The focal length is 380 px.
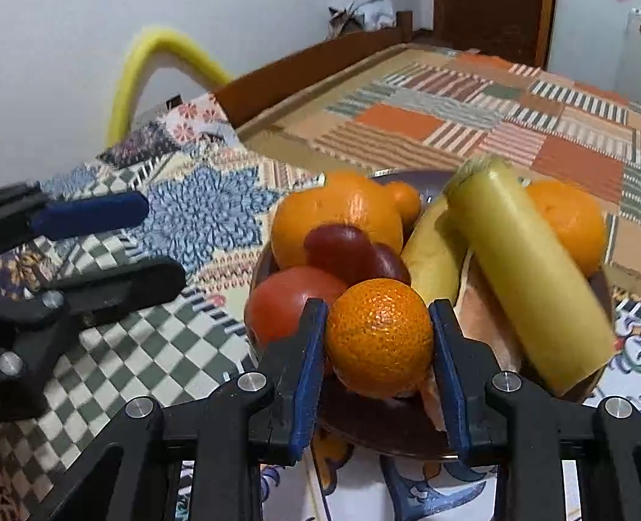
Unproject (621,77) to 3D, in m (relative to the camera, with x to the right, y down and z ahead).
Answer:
(1.229, -0.738, 1.049)

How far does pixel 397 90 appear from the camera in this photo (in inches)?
33.94

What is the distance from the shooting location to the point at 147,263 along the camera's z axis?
118 millimetres

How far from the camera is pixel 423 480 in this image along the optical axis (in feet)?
0.455

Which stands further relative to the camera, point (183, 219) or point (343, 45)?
point (343, 45)

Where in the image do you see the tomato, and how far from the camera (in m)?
(288, 304), 0.139 m

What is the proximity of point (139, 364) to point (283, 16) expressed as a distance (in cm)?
168.5

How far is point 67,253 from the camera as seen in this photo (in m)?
0.271

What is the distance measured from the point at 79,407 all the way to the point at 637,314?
0.337 m

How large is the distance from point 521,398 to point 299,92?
943 millimetres

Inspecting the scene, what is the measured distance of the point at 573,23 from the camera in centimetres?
126.7

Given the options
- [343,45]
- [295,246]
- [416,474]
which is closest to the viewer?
[416,474]

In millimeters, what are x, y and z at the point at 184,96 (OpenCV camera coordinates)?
(-537, -603, 1278)

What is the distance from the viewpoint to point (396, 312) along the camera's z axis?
10.6 centimetres

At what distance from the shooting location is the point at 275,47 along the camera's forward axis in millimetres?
1492

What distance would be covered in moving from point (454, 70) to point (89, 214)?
106.9 centimetres

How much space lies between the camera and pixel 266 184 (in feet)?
1.017

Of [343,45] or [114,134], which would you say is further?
[114,134]
